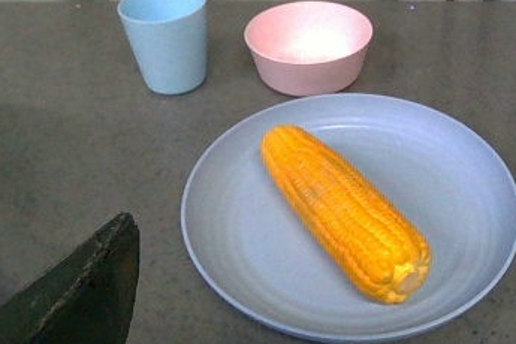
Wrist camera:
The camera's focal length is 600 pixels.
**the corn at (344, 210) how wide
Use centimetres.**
Roughly 4.8 centimetres.

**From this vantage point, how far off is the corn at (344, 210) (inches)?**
The depth is 14.4 inches.

